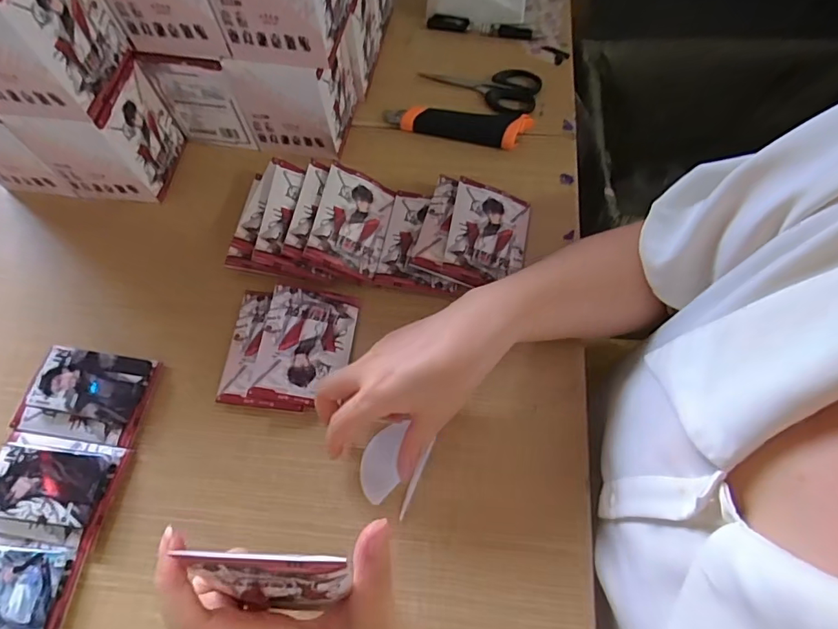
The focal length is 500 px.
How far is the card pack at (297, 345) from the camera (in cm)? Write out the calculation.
Endpoints: (315, 291), (293, 402)
Actual size: about 9.3 cm
Size in pixels = sqrt((315 - 293)^2 + (402 - 291)^2) = 113 px
Distance = focal length * actual size / size in pixels = 500 * 9.3 / 113 = 41.2 cm
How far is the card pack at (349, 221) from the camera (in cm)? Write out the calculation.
Endpoints: (364, 174), (335, 271)
Actual size: about 9.0 cm
Size in pixels = sqrt((364 - 335)^2 + (271 - 174)^2) = 101 px
Distance = focal length * actual size / size in pixels = 500 * 9.0 / 101 = 44.6 cm
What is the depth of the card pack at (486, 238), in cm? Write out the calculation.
Endpoints: (492, 187), (473, 286)
Actual size: about 9.1 cm
Size in pixels = sqrt((492 - 473)^2 + (286 - 187)^2) = 101 px
Distance = focal length * actual size / size in pixels = 500 * 9.1 / 101 = 45.0 cm
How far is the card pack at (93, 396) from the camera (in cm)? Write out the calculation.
Endpoints: (28, 387), (146, 405)
Actual size: about 9.8 cm
Size in pixels = sqrt((146 - 28)^2 + (405 - 387)^2) = 119 px
Distance = focal length * actual size / size in pixels = 500 * 9.8 / 119 = 41.2 cm
